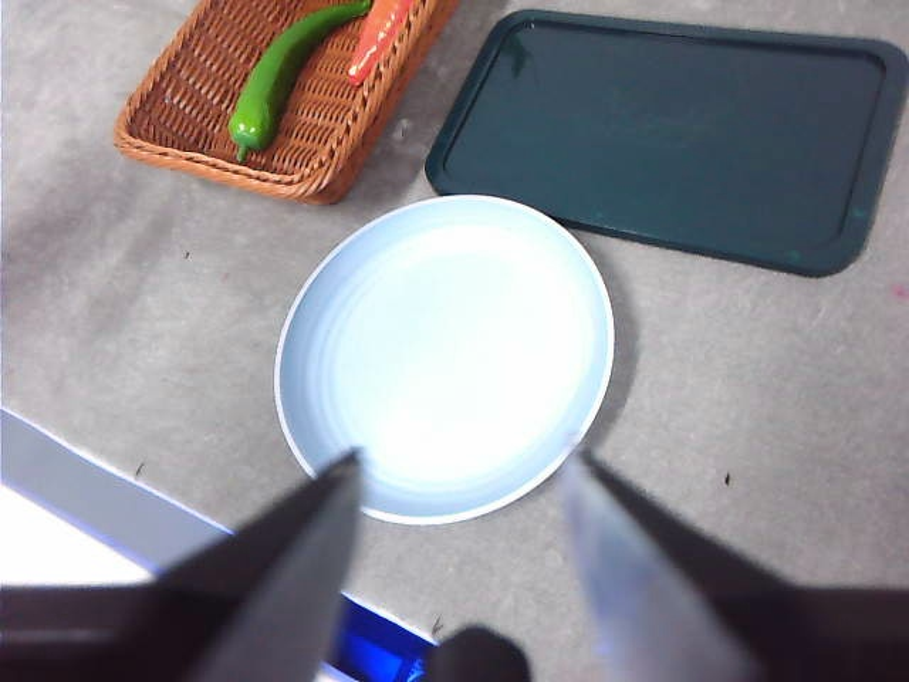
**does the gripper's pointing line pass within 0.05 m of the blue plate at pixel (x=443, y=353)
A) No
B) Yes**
A)

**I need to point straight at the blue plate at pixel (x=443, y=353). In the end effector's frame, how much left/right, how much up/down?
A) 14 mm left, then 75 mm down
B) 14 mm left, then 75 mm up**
A)

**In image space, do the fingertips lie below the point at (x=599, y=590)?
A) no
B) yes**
A)

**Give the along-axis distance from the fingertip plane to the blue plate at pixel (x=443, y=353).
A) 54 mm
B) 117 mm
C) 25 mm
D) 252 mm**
D)

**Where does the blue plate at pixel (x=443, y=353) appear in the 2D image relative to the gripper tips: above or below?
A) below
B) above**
B)

